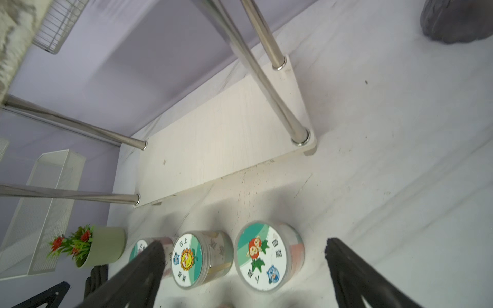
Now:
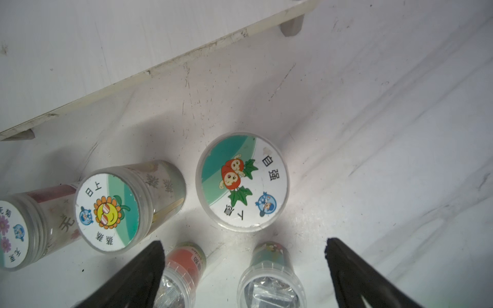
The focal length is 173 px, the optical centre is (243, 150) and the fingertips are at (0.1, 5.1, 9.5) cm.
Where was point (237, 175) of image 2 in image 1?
[257, 249]
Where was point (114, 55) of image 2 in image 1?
[207, 168]
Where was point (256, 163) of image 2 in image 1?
[268, 243]
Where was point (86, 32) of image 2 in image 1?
[198, 156]
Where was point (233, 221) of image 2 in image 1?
[251, 282]
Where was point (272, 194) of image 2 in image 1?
[277, 268]
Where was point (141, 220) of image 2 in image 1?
[202, 268]
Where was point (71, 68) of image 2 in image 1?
[188, 173]
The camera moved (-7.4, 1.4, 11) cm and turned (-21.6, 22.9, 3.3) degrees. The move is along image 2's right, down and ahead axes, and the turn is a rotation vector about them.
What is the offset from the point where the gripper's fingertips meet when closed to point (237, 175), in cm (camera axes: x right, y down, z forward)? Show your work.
Same point in image 1: (257, 249)
Lens distortion: small
Without the rotation = (257, 249) rotated by (21.6, -22.9, -3.3) degrees = (191, 178)
Shift in x = 191 - 237 = -46 px
Pixels from centre = 191 - 243 = -52 px
Depth = (focal length * move right - pixels from centre * move ahead) / shift = (173 * (-7.4) - (-52) * 11) / (-46) = (-1280.2 - (-572)) / (-46) = -708.2 / (-46) = 15.4 cm
Right of the camera = (x - centre x) * depth / focal length = (237 - 243) * 15.4 / 173 = -0.5 cm
Down from the camera = (y - centre y) * depth / focal length = (175 - 150) * 15.4 / 173 = 2.2 cm
Offset = (right, down, depth) - fingertips = (-0.5, 2.2, 15.4) - (0.1, 5.1, 9.5) = (-0.6, -2.9, 5.9) cm
Is that point where the fingertips would close? no
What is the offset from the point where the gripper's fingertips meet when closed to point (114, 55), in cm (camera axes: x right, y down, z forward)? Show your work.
Same point in image 1: (207, 168)
Lens distortion: small, but non-square pixels can throw off triangulation
Estimated depth ~ 19.0 cm
Right of the camera ~ -14.2 cm
Down from the camera ~ -9.7 cm
Offset = (right, down, depth) - fingertips = (-14.2, -9.7, 19.0) - (0.1, 5.1, 9.5) = (-14.3, -14.8, 9.5) cm
Is that point where the fingertips would close? no
